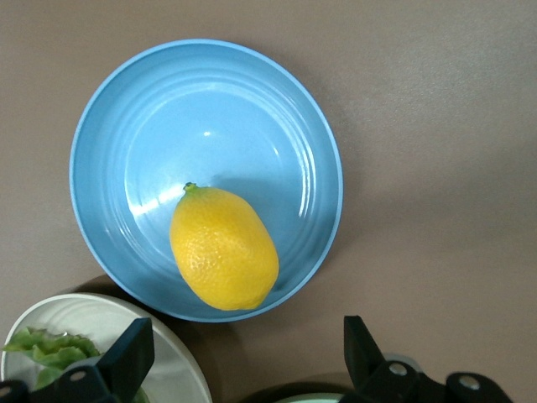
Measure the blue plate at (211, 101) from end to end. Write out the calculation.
True span ≈ 19.5 cm
Opposite edges: (205, 39), (205, 321)
Span in the image = 321 − 39 = 282 px
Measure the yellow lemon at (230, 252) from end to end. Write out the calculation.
True span ≈ 7.3 cm
Opposite edges: (170, 232), (279, 269)
Span in the image = √((279 − 170)² + (269 − 232)²) = 115 px
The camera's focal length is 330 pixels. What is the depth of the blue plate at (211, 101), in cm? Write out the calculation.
Distance = focal length × true span ÷ span in the image = 330 × 19.5 ÷ 282 = 22.8 cm
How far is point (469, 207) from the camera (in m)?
0.23
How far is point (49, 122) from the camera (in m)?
0.26
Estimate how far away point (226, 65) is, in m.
0.22
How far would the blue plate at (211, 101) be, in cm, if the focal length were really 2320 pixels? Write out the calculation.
Distance = focal length × true span ÷ span in the image = 2320 × 19.5 ÷ 282 = 160.4 cm
